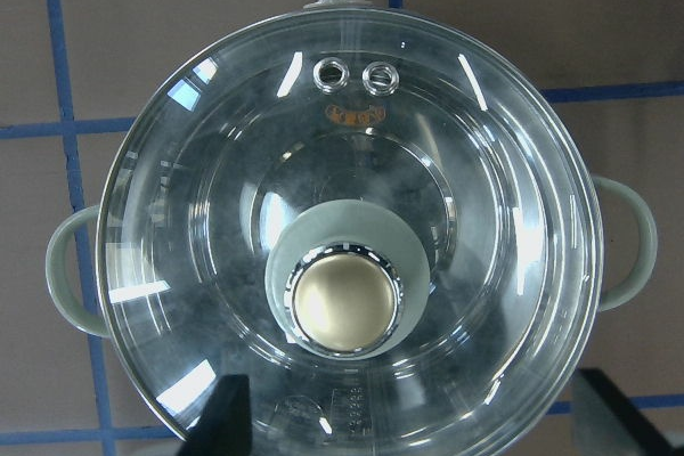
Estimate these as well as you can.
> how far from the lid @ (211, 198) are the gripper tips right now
15.5 cm
